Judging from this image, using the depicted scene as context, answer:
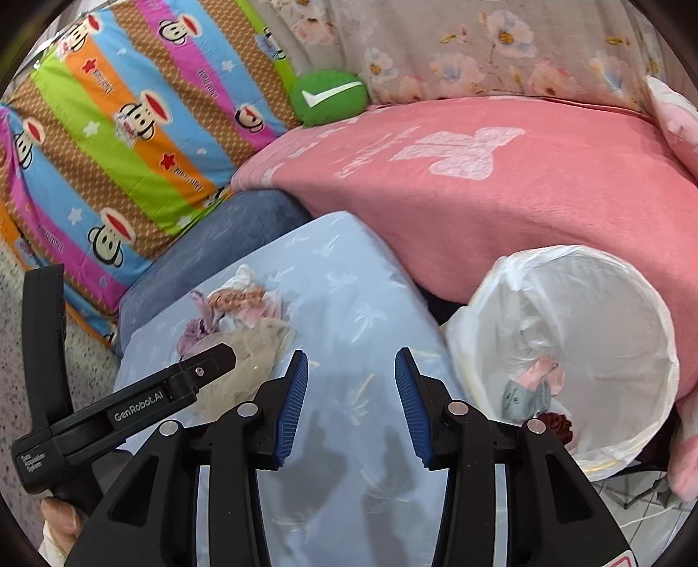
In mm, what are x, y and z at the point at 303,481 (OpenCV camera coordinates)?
(-43, 170, 200)

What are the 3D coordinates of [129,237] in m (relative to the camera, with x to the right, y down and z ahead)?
(-0.825, -0.209, 0.740)

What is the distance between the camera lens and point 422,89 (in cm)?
84.2

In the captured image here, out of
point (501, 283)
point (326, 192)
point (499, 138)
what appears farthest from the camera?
point (326, 192)

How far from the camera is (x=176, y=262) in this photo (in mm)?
760

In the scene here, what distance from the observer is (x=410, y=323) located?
0.280 metres

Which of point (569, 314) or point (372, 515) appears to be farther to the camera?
point (569, 314)

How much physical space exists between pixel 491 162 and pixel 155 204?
1.053m

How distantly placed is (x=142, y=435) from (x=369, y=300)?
42.4 cm

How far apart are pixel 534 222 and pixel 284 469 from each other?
0.399 m

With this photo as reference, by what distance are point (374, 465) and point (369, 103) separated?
1.353 m

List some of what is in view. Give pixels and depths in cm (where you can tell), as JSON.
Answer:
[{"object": "pink blanket", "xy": [501, 196], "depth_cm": 30.7}, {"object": "green plush toy", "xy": [329, 98], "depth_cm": 97.5}, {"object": "striped monkey-print quilt", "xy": [131, 145]}, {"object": "cushion", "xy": [349, 313], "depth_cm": 32.1}, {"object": "white bag", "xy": [567, 349], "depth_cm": 31.7}, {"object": "floral cover", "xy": [501, 48]}]

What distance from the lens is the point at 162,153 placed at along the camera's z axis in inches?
28.27

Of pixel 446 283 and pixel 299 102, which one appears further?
pixel 299 102

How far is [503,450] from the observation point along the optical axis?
63 millimetres

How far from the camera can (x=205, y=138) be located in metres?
0.821

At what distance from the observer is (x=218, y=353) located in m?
0.155

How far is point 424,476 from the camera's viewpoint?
0.563 feet
